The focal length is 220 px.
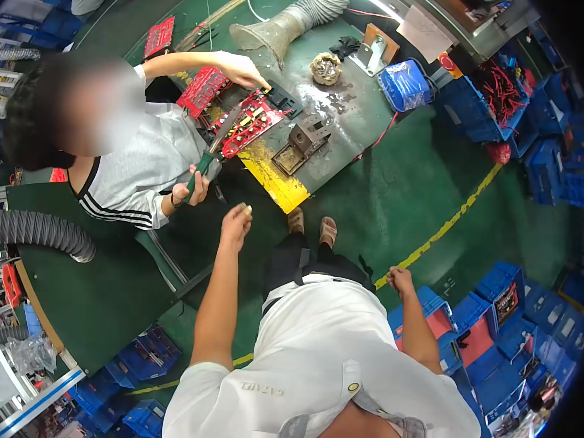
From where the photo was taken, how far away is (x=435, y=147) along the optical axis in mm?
1228

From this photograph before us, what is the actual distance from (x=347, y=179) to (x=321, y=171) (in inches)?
30.08

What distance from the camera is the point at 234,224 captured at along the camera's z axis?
1.775 feet

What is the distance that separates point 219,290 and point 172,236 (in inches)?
44.26

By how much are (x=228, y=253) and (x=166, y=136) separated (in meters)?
0.48

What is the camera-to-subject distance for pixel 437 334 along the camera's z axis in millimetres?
1206

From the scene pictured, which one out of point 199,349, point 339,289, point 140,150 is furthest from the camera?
point 140,150

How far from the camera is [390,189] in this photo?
1291 mm

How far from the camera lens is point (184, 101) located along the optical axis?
0.57 metres

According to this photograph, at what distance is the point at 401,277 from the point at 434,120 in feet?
4.09

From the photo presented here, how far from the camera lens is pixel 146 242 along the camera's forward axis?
1.28 metres

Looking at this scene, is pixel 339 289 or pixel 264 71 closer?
pixel 339 289

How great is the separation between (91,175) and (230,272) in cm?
43.6

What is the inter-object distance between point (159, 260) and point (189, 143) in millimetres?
969

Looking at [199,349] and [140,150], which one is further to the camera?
[140,150]

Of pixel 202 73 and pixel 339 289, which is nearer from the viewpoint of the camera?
pixel 339 289

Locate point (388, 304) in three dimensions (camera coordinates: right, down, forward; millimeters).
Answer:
(608, 518, 1227)

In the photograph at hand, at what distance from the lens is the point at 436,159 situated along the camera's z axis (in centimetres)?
124.1

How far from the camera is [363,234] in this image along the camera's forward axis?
1.36 m

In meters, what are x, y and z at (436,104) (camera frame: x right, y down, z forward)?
(1.062, -0.809, 1.209)

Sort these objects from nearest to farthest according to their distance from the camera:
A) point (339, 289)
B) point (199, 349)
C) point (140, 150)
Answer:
point (199, 349) < point (339, 289) < point (140, 150)

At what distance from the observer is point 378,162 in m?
1.28

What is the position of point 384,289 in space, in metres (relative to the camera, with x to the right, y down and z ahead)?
(0.618, 0.455, 1.331)
